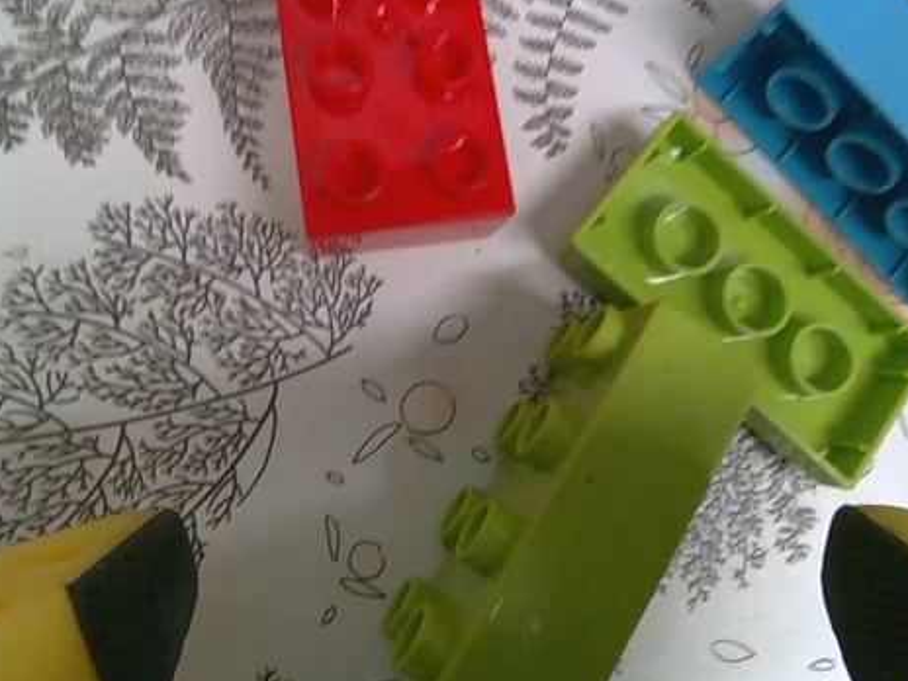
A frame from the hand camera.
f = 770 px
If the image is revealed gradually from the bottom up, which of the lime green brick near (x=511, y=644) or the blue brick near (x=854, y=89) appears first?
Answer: The lime green brick
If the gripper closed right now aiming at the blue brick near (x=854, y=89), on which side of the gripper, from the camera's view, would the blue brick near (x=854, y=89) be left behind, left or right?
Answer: Right
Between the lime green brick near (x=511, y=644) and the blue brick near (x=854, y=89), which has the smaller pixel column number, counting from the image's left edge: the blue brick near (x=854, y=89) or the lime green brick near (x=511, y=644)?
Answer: The lime green brick
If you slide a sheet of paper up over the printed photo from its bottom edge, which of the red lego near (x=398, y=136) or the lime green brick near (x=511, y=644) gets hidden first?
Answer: The lime green brick
